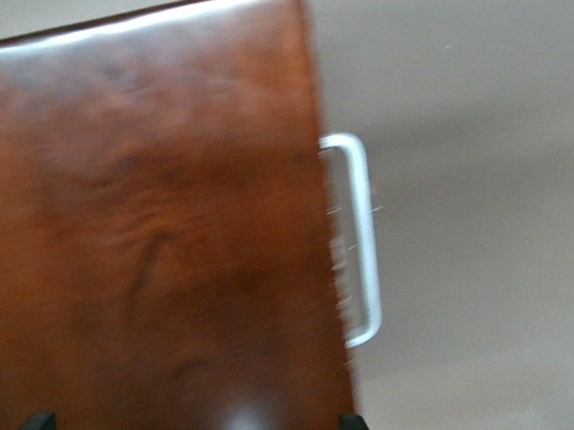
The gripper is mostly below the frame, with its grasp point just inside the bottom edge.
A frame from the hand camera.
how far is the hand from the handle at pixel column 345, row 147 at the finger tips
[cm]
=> 36.7
